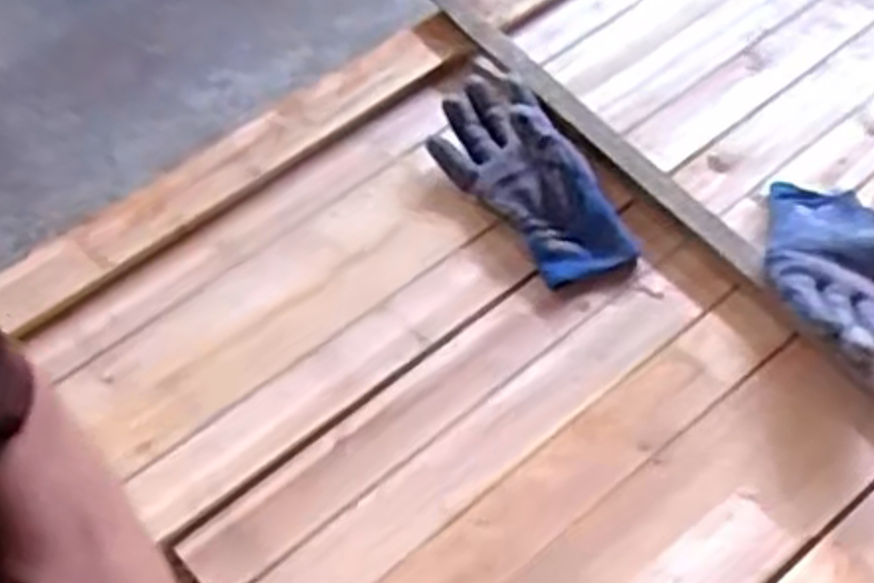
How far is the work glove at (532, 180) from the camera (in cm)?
97.0
